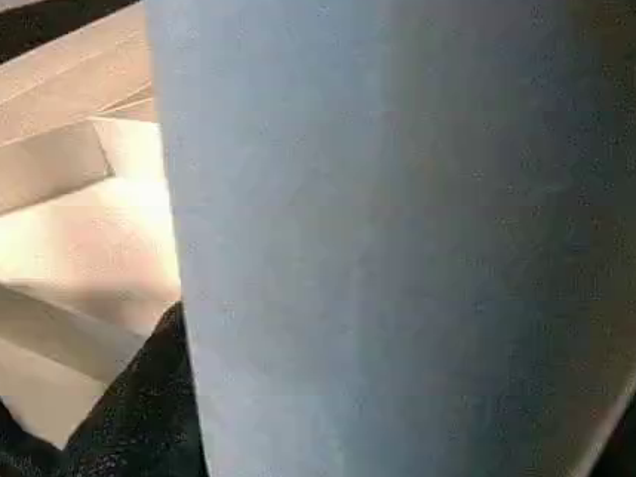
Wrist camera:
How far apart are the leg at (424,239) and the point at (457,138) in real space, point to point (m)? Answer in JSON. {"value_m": 0.008}
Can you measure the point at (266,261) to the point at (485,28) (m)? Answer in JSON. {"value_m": 0.025}
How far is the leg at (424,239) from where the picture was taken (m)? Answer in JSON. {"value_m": 0.045}
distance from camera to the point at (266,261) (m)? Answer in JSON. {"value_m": 0.050}
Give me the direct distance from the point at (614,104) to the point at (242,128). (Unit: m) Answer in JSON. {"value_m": 0.026}
